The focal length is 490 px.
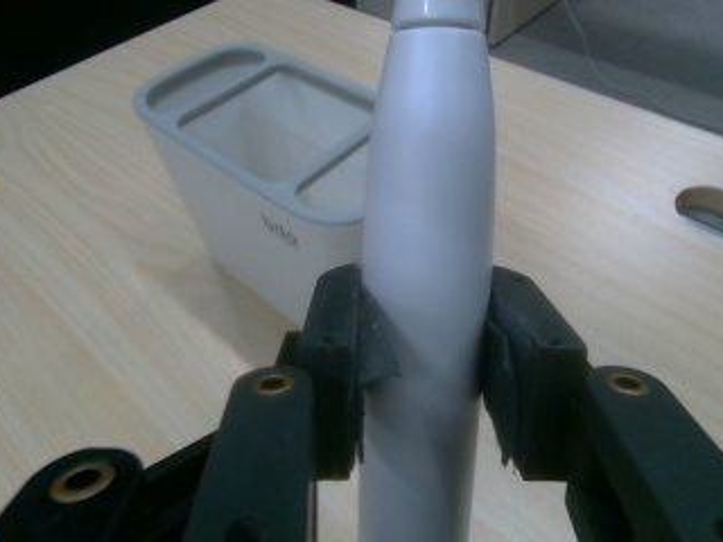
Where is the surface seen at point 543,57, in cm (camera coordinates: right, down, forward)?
(57.0, -66.8, 151.5)

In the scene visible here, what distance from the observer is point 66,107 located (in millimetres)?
440

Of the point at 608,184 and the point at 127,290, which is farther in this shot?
the point at 608,184

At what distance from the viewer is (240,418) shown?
63 mm

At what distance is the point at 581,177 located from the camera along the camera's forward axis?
349 millimetres

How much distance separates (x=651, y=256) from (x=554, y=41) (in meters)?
1.530

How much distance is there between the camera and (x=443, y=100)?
81 millimetres

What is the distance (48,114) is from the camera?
0.434m

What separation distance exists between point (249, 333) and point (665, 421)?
24.5cm

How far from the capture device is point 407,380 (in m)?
0.089

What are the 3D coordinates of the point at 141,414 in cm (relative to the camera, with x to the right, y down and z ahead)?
(-11.4, 7.4, 25.6)

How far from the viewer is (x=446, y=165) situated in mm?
82

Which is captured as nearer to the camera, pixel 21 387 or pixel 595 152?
pixel 21 387

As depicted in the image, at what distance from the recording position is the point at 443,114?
0.081m

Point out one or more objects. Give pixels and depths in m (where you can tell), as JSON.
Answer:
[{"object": "white electric toothbrush", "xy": [428, 238], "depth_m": 0.084}, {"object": "white holder", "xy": [256, 170]}]

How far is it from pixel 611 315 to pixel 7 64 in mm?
746

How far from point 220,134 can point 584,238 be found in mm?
230

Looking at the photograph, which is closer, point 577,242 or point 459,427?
point 459,427
